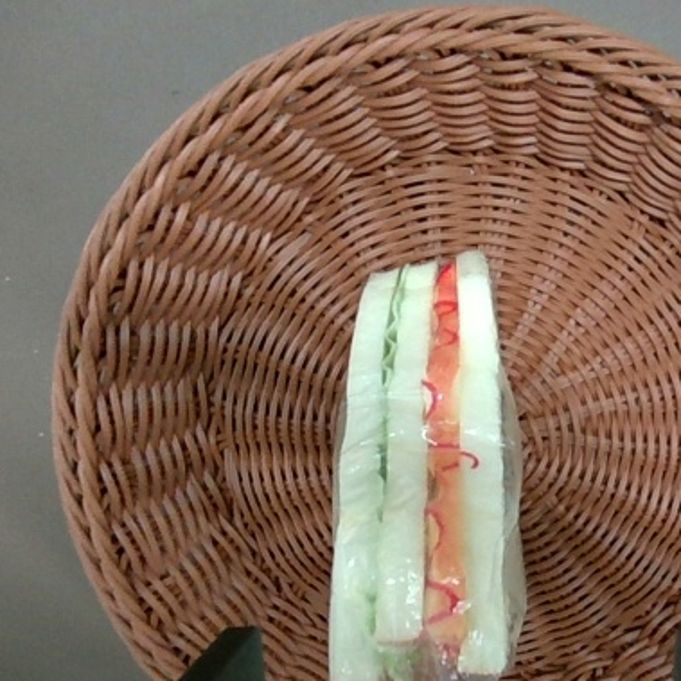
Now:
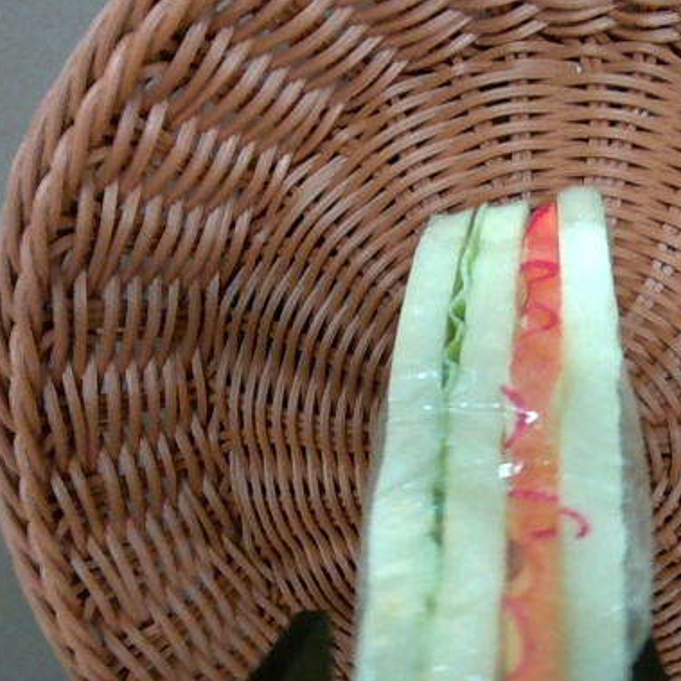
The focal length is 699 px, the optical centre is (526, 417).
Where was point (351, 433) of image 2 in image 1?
[317, 431]
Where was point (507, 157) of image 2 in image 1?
[424, 232]
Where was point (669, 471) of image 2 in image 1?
[548, 450]
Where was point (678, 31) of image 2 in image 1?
[537, 147]
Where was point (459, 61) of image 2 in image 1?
[389, 168]
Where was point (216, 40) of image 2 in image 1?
[225, 161]
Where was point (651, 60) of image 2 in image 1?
[521, 165]
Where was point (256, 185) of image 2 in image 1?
[246, 254]
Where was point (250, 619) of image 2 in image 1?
[240, 578]
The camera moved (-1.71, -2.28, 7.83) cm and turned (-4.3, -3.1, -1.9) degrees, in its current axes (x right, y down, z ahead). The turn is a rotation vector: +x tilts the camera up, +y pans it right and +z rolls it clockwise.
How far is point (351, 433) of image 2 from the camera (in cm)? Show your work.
Same point in image 1: (317, 431)
Lens distortion: small
Corrected for the turn = (317, 431) rotated by (4.3, 3.1, 1.9) degrees = (358, 372)
Shift in y = 372 - 433 = -61 px
Pixels from centre = 372 - 417 = -45 px
Depth = (focal length × move down - pixels from centre × move ahead) / shift = (699 × (-2.28) - (-45) × 7.83) / (-61) = (-1593.72 - (-352.35)) / (-61) = -1241.37 / (-61) = 20.4 cm
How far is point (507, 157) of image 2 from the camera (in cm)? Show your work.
Same point in image 1: (424, 232)
Lens distortion: small
Corrected for the turn = (424, 232) rotated by (4.3, 3.1, 1.9) degrees = (468, 173)
Shift in x = 468 - 507 = -39 px
Pixels from centre = 468 - 526 = -58 px
Depth = (focal length × move right - pixels from centre × move ahead) / shift = (699 × (-1.71) - (-58) × 7.83) / (-39) = (-1195.29 - (-454.14)) / (-39) = -741.15 / (-39) = 19.0 cm
